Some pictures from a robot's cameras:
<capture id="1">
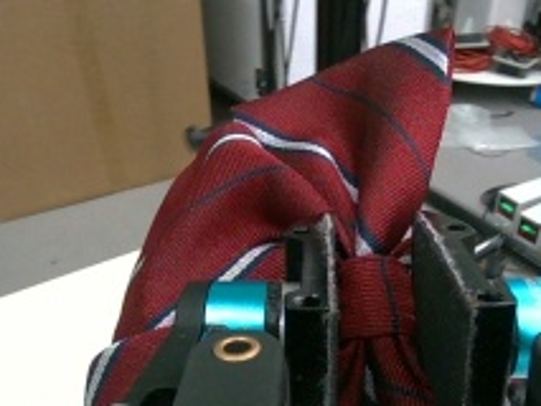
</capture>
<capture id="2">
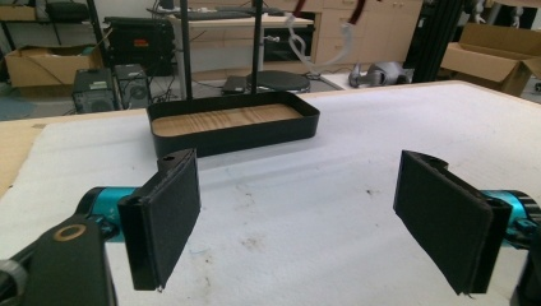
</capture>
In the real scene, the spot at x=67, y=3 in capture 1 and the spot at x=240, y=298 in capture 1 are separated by 171.8 cm, point to point.
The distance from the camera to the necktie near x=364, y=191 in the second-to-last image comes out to 13.8 cm.
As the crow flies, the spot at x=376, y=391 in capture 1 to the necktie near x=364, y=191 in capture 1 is 5.2 cm.
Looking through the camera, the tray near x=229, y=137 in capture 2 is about 30.6 cm away.
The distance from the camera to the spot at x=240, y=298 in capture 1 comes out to 8.5 cm.
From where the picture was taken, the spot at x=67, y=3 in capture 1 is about 161.2 cm away.
